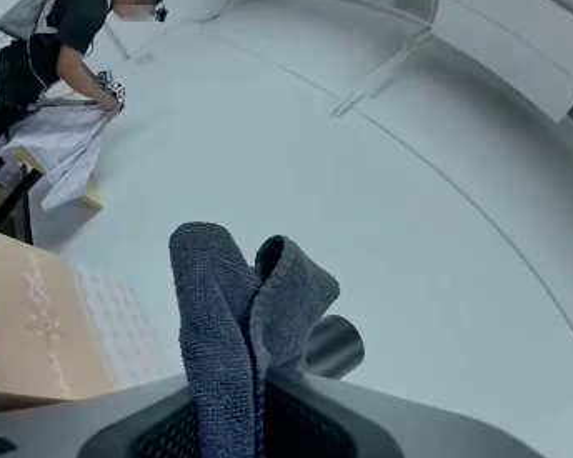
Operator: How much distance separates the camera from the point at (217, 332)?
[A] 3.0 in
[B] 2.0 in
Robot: [A]
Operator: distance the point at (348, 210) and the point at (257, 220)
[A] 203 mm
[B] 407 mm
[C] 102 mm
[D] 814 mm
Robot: [B]
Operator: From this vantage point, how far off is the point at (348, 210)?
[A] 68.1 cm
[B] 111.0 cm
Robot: [B]
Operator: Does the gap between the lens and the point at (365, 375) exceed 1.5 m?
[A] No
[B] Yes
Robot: [A]
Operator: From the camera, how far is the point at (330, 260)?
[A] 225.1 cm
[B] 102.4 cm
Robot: [B]
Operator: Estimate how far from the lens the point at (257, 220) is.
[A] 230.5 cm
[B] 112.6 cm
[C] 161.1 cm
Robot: [B]
